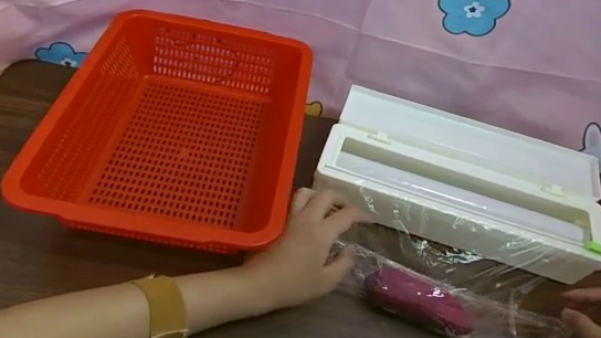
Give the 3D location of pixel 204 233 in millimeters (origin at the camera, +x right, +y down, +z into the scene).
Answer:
(-90, 66, 514)

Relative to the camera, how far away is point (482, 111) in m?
0.751

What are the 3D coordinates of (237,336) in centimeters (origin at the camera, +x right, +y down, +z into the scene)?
(-6.2, 18.2, 56.5)

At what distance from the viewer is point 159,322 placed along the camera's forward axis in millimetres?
436

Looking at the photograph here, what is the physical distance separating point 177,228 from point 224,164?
0.618 feet

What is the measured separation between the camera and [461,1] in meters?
0.600

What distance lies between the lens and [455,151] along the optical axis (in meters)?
0.668

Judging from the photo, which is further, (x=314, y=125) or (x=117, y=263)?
(x=314, y=125)

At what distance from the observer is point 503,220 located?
0.612m

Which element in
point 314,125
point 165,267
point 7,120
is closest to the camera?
point 165,267

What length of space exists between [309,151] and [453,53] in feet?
0.871

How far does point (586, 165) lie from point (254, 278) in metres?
0.464

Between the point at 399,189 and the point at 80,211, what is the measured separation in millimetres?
333

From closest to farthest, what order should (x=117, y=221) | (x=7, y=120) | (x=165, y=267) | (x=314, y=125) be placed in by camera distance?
(x=117, y=221) → (x=165, y=267) → (x=7, y=120) → (x=314, y=125)

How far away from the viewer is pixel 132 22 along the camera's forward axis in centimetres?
68.2

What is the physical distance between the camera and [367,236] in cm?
61.7

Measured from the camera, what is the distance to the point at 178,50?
28.87 inches

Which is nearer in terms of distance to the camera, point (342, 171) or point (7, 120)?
point (342, 171)

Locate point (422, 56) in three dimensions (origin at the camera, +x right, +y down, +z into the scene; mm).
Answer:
(163, -165, 689)

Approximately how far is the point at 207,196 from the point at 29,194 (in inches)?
8.09

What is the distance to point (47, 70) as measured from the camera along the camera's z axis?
0.765m

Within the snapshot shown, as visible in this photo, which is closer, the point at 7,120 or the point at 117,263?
the point at 117,263

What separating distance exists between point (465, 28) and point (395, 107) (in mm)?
140
